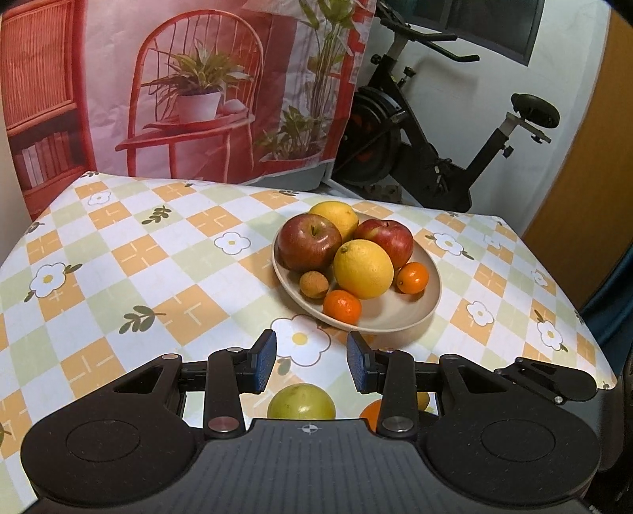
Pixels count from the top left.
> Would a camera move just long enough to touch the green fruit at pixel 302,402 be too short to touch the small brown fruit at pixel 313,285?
yes
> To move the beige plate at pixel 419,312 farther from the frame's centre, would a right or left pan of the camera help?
left
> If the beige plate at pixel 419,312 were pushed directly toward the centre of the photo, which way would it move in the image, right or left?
left
